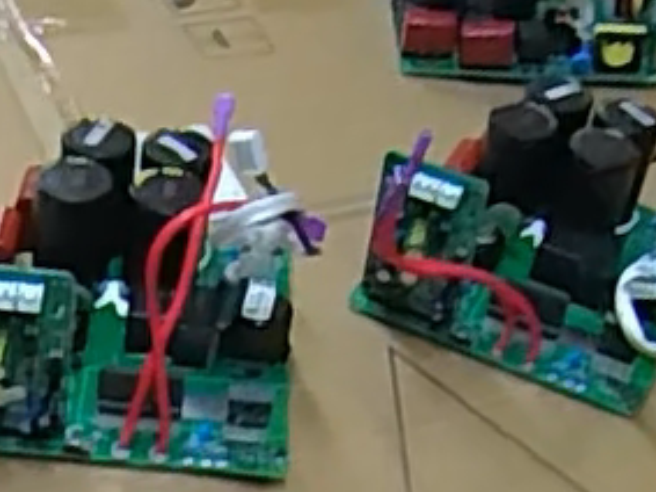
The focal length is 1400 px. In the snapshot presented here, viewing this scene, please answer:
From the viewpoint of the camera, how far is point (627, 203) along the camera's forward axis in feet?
2.03

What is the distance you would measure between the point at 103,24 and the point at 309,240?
30.0 centimetres

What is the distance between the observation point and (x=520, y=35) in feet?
2.39

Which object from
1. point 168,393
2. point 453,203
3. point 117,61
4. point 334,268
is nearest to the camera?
point 168,393

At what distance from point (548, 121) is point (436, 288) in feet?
0.31

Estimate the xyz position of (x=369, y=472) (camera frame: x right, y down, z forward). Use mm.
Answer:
(15, 81, 497)

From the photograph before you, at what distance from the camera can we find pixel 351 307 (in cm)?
56.9

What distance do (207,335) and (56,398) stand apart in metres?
0.07

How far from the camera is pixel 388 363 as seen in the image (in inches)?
21.58

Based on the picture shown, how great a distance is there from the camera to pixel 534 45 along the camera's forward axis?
737 millimetres

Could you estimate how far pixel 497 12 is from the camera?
729 millimetres

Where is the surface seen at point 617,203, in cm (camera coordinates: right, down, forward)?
(12.3, -1.8, 59.7)

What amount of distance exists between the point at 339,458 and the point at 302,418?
2.4cm

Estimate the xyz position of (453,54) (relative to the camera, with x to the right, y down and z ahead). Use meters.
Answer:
(0.065, -0.100, 0.731)

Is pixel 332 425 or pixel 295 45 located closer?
pixel 332 425

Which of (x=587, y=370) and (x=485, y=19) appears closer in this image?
(x=587, y=370)

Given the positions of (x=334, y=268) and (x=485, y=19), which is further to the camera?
(x=485, y=19)

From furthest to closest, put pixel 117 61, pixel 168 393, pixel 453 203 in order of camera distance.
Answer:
pixel 117 61, pixel 453 203, pixel 168 393

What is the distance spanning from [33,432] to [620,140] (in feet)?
0.92

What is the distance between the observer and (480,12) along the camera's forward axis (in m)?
0.73

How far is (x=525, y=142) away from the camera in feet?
1.97

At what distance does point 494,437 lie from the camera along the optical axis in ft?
1.71

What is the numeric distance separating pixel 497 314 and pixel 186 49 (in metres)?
0.25
